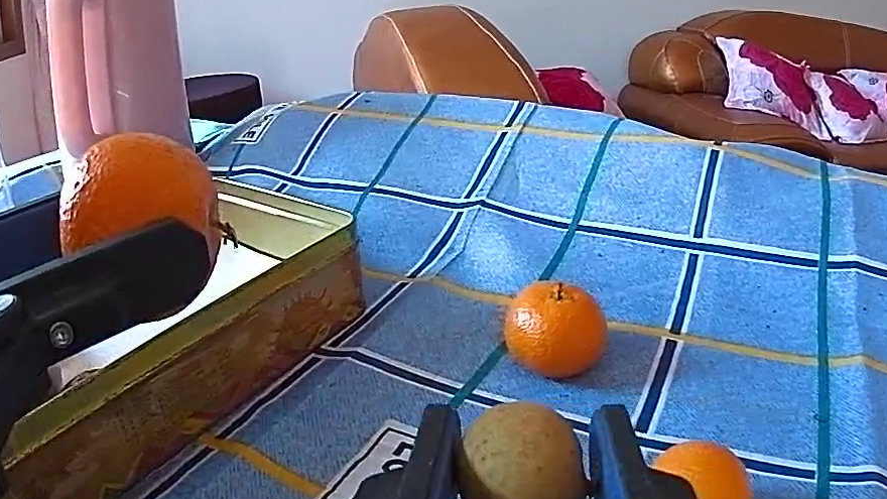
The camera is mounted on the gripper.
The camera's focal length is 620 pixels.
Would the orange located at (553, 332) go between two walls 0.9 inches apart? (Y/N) N
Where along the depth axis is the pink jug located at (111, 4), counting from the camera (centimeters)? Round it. 39
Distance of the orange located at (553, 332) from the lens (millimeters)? 265
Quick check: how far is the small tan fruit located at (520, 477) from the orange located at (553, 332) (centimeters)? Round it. 17
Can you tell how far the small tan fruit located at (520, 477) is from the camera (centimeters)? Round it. 10
